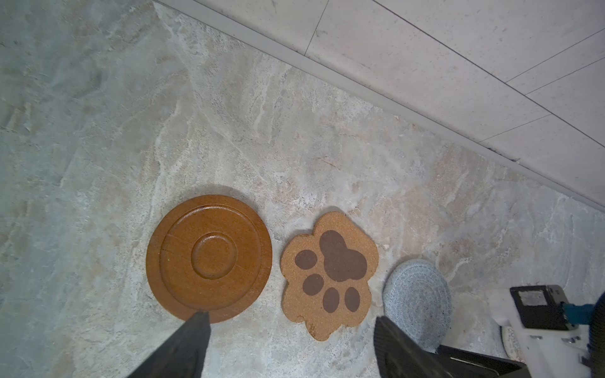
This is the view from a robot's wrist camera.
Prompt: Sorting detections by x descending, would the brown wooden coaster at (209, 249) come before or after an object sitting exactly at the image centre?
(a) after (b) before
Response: a

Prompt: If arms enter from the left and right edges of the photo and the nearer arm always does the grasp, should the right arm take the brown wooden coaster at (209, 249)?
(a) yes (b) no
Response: b

